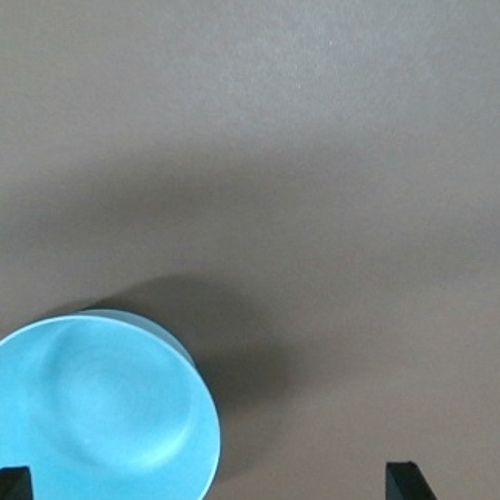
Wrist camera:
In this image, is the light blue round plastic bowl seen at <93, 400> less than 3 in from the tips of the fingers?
no

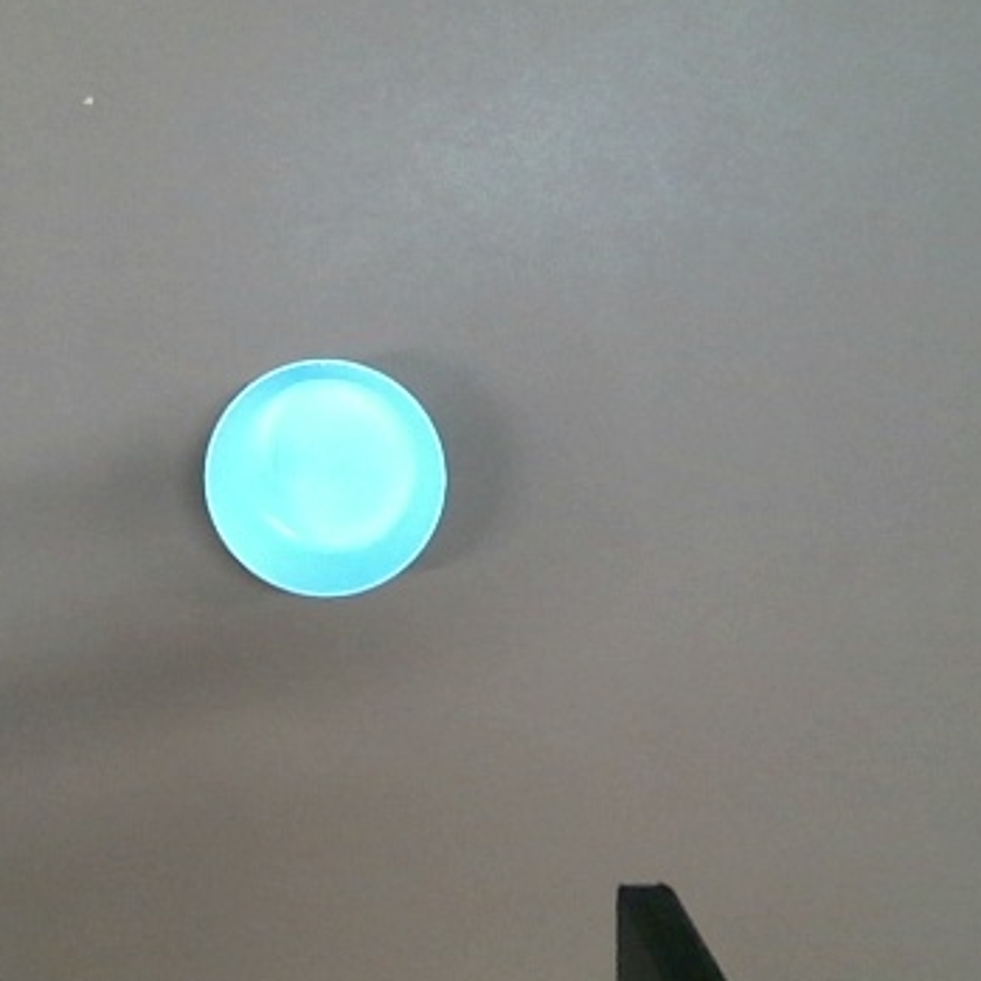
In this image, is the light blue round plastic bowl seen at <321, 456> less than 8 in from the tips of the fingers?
no

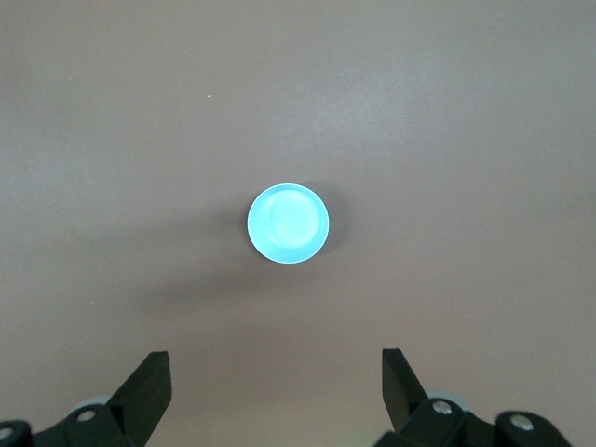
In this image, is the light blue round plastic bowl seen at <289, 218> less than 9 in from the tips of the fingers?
no

